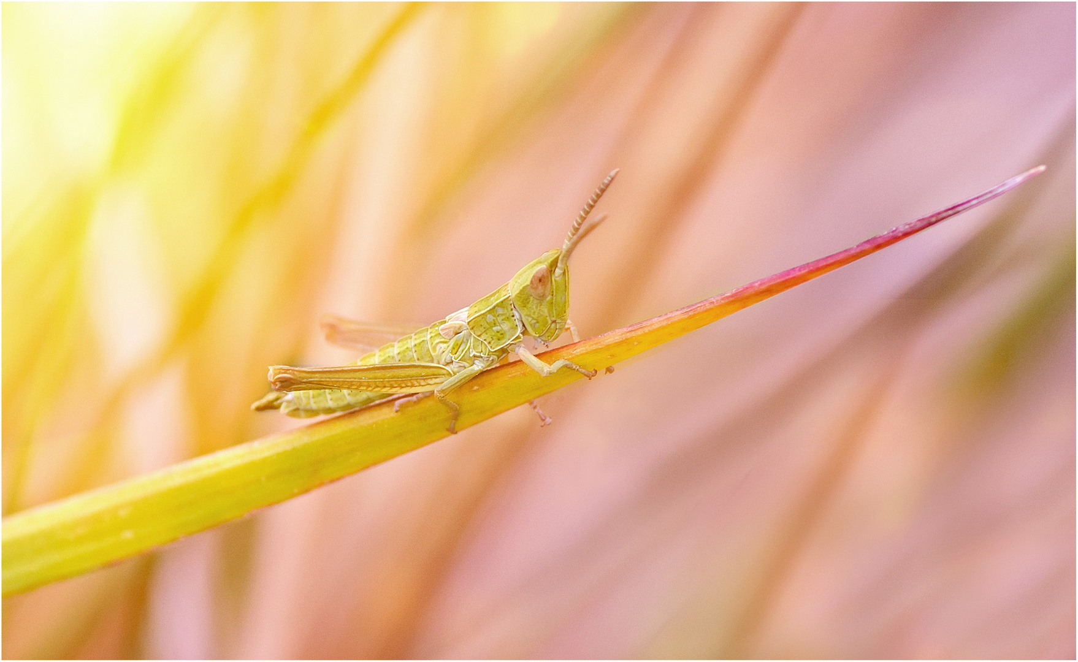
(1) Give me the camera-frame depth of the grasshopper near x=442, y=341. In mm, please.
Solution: 27
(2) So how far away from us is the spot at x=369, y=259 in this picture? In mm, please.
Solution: 37
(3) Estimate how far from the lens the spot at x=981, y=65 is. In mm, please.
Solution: 30
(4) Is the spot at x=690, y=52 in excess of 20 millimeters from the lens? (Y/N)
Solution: Y
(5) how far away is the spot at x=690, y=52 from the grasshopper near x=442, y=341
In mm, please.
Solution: 21
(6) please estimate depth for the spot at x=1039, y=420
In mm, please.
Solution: 30
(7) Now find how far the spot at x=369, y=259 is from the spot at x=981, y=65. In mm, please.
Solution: 34
